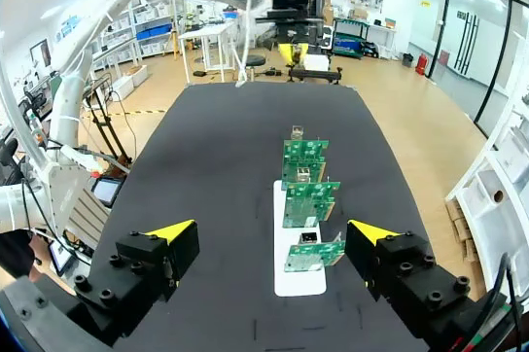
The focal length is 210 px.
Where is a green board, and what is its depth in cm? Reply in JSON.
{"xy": [310, 201], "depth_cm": 26.5}
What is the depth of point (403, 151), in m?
1.651
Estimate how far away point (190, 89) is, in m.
0.721
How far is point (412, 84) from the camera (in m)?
2.876
